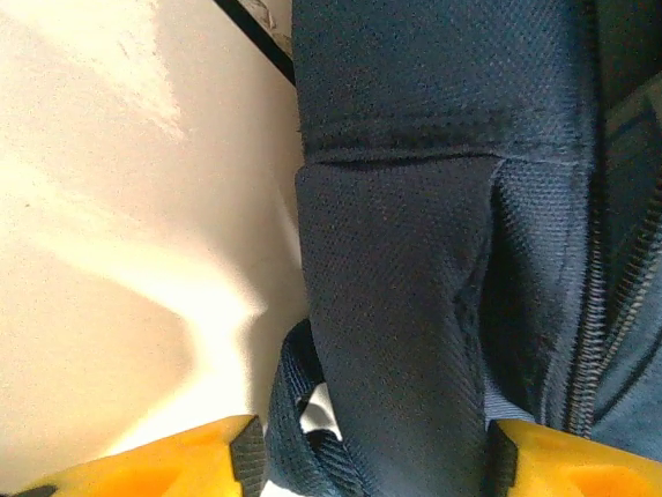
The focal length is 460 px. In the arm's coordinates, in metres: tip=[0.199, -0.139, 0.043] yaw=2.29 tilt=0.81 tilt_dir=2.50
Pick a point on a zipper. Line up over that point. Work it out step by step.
Zipper: at (601, 294)
Spot straight below the gripper: (374, 439)
Offset right in the picture ~ 0.022 m
Offset up in the picture ~ 0.034 m
Picture right, in the arm's axes = (cos(yaw), sin(yaw)) = (cos(2.29), sin(2.29)) = (-0.659, 0.752)
Picture up, in the arm's axes = (-sin(yaw), cos(yaw)) = (-0.752, -0.659)
Move = offset right * picture right + offset up * picture up = 0.022 * (-0.659, 0.752) + 0.034 * (-0.752, -0.659) = (-0.040, -0.006) m
Goal = tip + move = (0.199, -0.139) + (-0.040, -0.006) = (0.159, -0.145) m
Distance to move = sqrt((-0.040)**2 + (-0.006)**2) = 0.040 m
Lined up already (within 0.02 m)? 0.040 >= 0.02, so no
